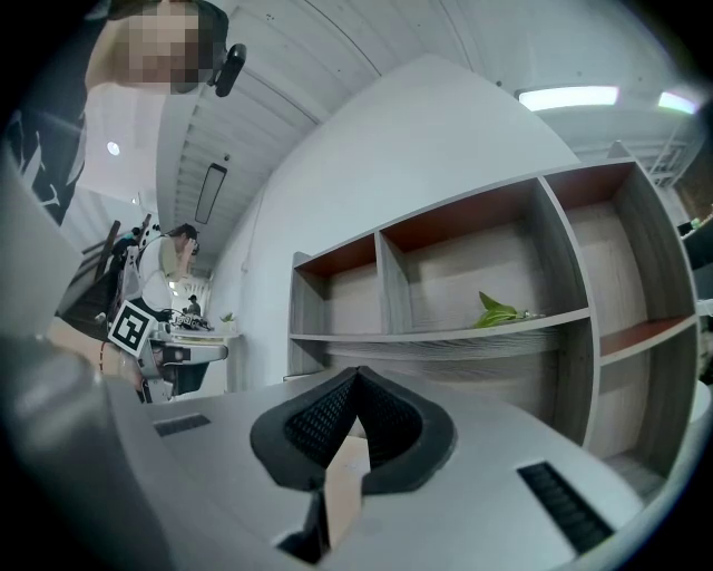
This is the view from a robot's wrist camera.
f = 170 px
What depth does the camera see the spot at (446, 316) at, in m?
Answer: 0.334 m from the camera.
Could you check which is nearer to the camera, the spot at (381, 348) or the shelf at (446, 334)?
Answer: The shelf at (446, 334), I think.
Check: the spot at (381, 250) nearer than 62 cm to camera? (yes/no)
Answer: yes
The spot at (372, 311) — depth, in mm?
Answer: It's about 458 mm away.
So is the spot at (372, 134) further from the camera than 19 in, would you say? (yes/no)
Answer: yes
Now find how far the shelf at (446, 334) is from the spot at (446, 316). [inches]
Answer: Roughly 5.2 in in a straight line.
